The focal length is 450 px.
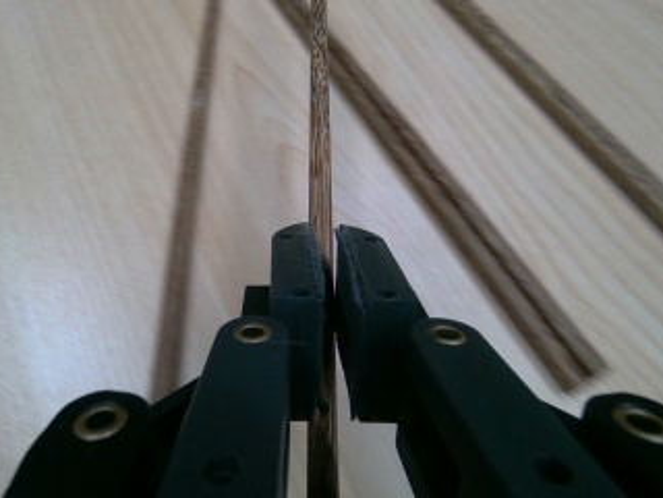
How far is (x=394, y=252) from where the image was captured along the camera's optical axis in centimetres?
16.0

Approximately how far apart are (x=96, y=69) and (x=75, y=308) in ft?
0.345

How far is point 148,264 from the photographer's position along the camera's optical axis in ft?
0.473

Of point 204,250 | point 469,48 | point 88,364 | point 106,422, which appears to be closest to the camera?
point 106,422

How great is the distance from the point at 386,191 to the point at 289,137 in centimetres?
4.4

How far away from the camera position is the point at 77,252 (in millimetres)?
142

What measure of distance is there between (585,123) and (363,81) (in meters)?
0.094

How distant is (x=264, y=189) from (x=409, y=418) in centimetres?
10.7

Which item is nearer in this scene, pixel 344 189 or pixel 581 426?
pixel 581 426

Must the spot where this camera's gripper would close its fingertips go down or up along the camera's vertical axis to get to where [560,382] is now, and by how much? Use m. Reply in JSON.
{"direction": "down", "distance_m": 0.033}

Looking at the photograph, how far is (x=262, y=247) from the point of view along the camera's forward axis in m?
0.153

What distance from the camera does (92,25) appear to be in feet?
0.621

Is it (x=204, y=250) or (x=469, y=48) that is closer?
(x=204, y=250)

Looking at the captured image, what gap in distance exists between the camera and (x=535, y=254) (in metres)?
0.169

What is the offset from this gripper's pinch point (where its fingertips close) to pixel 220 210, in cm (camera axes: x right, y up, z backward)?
(-3.7, 2.2, -4.5)

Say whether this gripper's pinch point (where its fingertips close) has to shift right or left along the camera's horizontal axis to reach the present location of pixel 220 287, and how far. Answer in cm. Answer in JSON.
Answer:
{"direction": "left", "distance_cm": 3.4}

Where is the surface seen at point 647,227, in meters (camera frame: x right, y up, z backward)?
(0.119, 0.008, -0.183)

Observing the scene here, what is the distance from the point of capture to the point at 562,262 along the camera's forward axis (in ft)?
0.557

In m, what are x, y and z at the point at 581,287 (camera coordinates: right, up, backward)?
(0.087, -0.013, -0.166)

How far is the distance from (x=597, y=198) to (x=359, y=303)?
0.147m

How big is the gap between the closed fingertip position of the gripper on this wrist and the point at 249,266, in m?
0.045

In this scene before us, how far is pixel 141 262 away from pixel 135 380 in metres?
0.039

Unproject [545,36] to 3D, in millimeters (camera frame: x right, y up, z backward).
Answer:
(103, 103, -228)

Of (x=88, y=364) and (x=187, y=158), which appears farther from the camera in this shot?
(x=187, y=158)

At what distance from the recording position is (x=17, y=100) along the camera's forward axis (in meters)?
0.166

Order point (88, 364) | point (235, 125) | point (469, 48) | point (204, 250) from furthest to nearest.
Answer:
point (469, 48)
point (235, 125)
point (204, 250)
point (88, 364)

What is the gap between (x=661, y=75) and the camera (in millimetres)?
226
